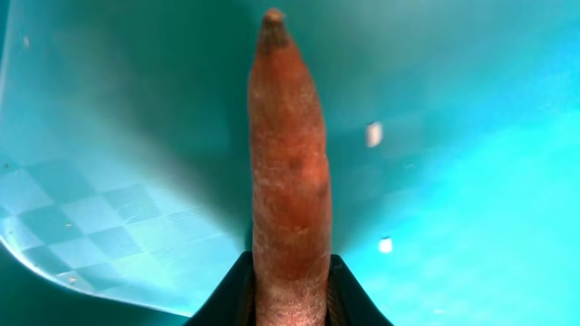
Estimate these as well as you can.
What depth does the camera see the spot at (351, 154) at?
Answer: From where the picture was taken, the spot at (351, 154) is about 3.2 in away.
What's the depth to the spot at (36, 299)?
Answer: The range from the camera to the spot at (36, 299) is 3.6 in.
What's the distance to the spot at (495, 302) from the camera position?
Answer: The distance between the lens and the spot at (495, 302) is 5.4 in.
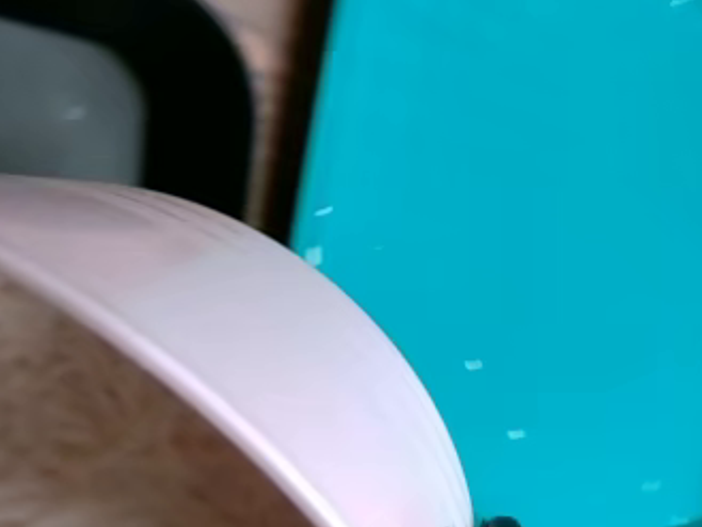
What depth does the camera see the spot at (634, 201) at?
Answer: From where the picture was taken, the spot at (634, 201) is about 11.9 in away.
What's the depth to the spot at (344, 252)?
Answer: The range from the camera to the spot at (344, 252) is 8.7 in.
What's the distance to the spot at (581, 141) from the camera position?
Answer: The distance between the lens and the spot at (581, 141) is 10.9 in.
